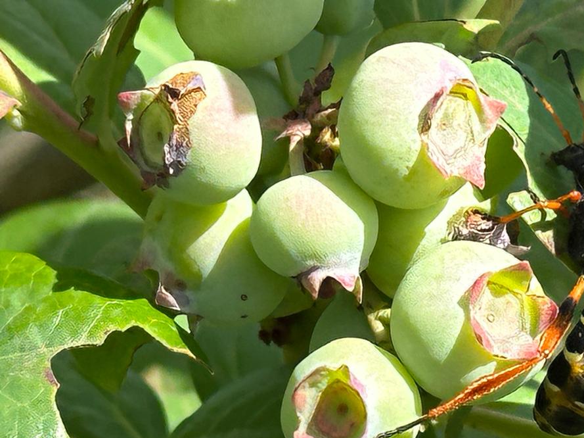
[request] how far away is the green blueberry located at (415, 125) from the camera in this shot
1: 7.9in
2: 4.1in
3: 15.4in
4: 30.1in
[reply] 2
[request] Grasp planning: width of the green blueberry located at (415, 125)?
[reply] 0.5in
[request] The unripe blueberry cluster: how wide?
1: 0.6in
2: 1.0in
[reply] 2
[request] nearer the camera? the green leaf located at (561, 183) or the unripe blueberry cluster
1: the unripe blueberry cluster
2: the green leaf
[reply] 1
